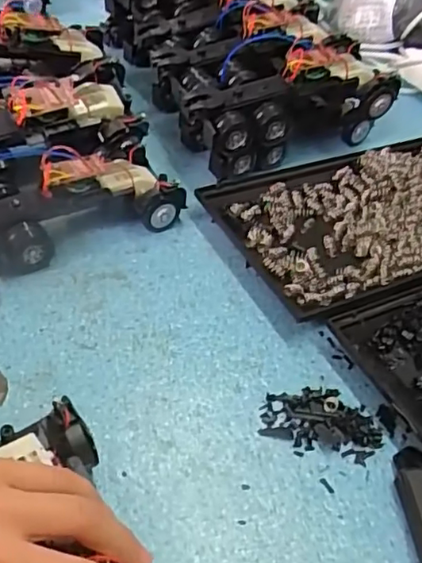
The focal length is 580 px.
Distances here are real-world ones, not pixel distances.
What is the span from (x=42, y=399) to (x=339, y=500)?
0.184 m

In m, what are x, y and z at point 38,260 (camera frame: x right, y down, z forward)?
(-0.125, -0.015, 0.419)

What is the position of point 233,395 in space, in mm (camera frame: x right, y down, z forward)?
(14, 73, 369)

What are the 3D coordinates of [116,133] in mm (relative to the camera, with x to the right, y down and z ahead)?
(-78, -121, 480)

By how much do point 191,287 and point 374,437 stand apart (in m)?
0.165

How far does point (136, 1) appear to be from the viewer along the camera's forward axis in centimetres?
63.2

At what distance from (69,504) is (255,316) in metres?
0.220

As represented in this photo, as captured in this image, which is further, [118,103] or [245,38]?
[245,38]

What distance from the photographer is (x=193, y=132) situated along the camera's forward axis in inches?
20.36

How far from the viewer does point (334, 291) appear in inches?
16.99

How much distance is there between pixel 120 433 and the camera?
0.339 metres

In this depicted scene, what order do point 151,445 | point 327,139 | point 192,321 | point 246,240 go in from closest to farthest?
point 151,445 → point 192,321 → point 246,240 → point 327,139

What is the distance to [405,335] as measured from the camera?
0.412 metres

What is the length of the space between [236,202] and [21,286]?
0.189m

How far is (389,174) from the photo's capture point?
0.536 m

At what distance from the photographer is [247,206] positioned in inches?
19.47

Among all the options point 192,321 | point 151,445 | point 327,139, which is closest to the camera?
point 151,445

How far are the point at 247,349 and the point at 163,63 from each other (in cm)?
30.0

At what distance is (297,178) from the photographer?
1.738ft

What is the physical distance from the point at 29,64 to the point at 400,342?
38.4cm

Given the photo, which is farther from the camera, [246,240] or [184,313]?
[246,240]

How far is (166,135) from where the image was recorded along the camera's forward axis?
58.7 cm

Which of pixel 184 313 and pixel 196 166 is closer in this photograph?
pixel 184 313
